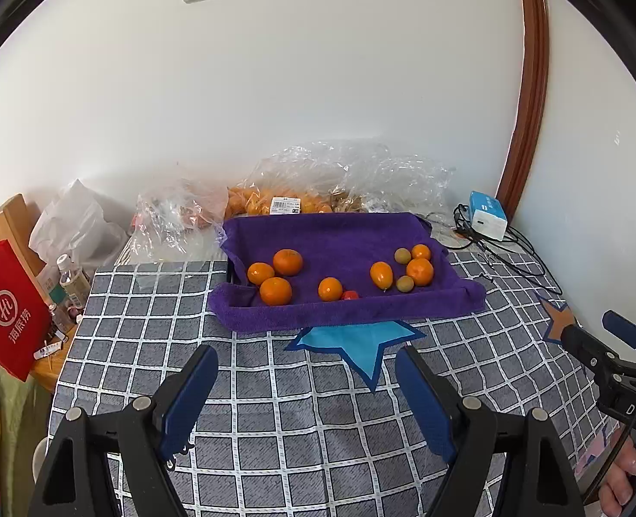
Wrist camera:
**Question:** Say the depth of pixel column 476, row 142.
**Answer:** 22.1 inches

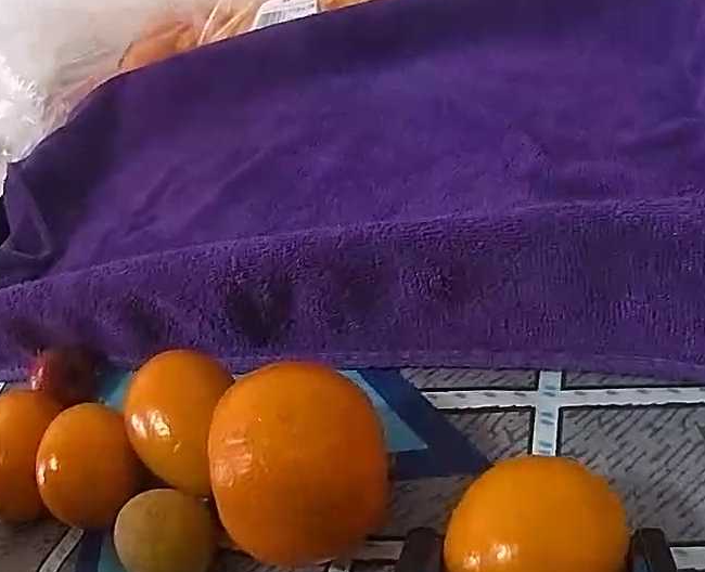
**Question:** Say the depth of pixel column 94, row 171.
**Answer:** 13.5 inches

